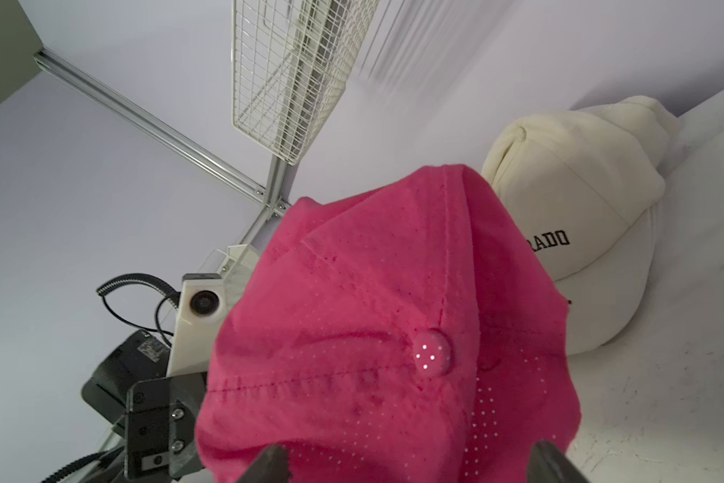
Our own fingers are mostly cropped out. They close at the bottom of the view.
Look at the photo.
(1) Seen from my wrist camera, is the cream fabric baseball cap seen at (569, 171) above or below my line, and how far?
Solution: 0.010 meters up
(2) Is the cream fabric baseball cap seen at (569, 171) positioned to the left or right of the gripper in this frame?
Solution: Right
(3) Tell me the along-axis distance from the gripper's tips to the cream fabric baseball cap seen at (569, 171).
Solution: 0.257 meters
